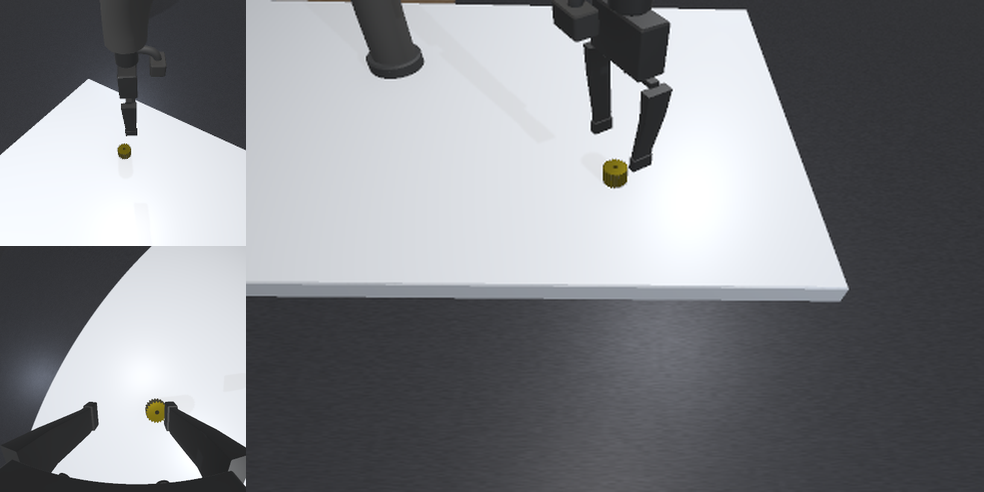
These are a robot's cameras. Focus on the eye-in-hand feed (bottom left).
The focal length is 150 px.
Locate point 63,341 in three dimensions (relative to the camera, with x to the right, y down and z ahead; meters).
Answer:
(-0.386, -0.175, 0.909)

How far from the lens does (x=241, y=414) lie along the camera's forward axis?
0.218 meters

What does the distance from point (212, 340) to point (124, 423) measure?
0.207 m

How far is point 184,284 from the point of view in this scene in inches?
8.95

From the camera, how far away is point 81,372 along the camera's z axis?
0.248 m

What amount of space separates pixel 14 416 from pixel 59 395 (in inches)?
43.88

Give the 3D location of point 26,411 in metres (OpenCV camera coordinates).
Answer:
(-0.731, 0.316, 0.952)

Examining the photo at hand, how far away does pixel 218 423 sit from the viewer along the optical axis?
22.3 centimetres

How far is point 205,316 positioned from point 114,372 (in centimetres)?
18.4

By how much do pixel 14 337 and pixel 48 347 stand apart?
367 millimetres

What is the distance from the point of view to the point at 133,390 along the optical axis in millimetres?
239

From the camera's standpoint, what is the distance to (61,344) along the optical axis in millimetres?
910

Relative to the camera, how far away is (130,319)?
238mm

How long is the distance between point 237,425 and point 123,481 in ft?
0.825

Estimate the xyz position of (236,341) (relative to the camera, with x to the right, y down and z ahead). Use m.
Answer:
(0.206, -0.052, 0.218)

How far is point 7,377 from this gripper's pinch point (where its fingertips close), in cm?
124.7

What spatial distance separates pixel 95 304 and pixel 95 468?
880 millimetres

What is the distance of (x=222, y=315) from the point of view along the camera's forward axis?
0.722 ft

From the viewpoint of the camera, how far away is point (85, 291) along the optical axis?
2.925 ft
